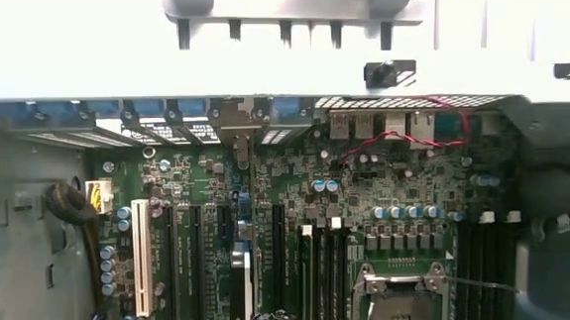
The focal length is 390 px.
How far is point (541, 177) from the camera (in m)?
0.274
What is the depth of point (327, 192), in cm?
29.5
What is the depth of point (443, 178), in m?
0.297
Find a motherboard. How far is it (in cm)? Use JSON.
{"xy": [322, 233], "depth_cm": 29.3}
